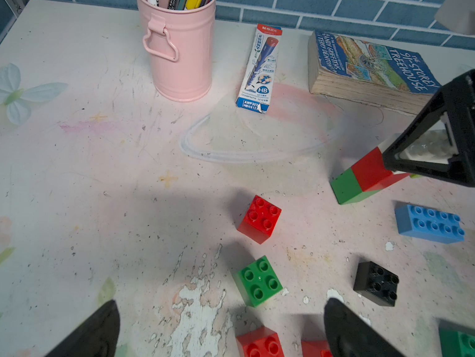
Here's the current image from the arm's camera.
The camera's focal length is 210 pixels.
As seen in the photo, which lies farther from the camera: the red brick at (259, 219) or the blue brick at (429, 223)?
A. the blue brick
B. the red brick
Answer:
A. the blue brick
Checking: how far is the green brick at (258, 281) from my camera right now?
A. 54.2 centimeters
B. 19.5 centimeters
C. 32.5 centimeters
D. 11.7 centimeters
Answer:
B. 19.5 centimeters
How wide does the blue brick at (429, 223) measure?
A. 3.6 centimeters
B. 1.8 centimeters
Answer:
A. 3.6 centimeters
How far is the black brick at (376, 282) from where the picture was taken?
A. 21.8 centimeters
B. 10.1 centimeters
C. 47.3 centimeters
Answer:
A. 21.8 centimeters
